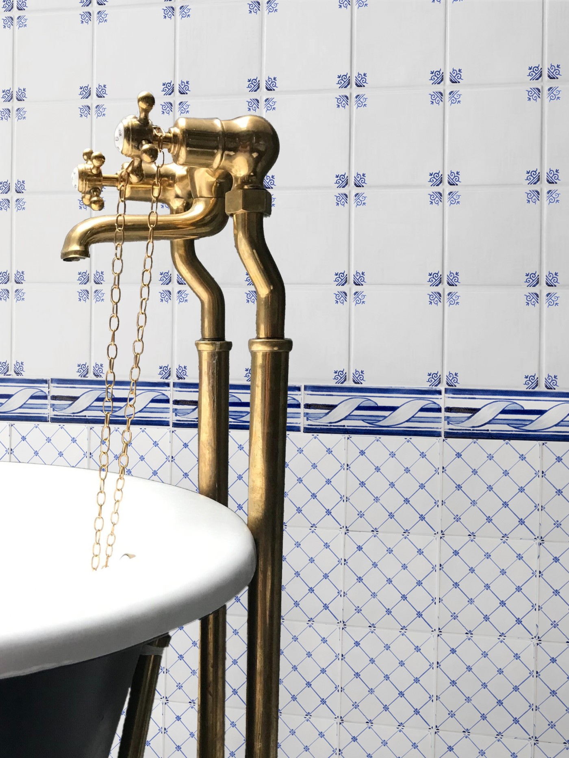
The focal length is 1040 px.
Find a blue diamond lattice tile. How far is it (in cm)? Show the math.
Position in the image: (485, 685)
Edges: (442, 634), (528, 737)
Size in the image = √((528 - 442)² + (737 - 634)²) = 134 px
Physical size ≈ 19.5 cm
Distance = focal length · physical size / size in the image = 1040 · 19.5 / 134 = 151.3 cm
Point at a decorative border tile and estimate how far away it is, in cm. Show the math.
Position in the image: (372, 411)
Edges: (304, 408), (441, 414)
Size in the image = √((441 - 304)² + (414 - 408)²) = 137 px
Physical size ≈ 20.0 cm
Distance = focal length · physical size / size in the image = 1040 · 20.0 / 137 = 151.8 cm
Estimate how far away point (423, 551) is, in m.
1.52
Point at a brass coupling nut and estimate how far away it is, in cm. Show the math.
Position in the image: (248, 201)
Edges: (225, 201), (271, 202)
Size in the image = √((271 - 225)² + (202 - 201)²) = 46 px
Physical size ≈ 4.6 cm
Distance = focal length · physical size / size in the image = 1040 · 4.6 / 46 = 104.0 cm
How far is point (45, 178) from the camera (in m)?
1.60
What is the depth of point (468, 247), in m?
1.49
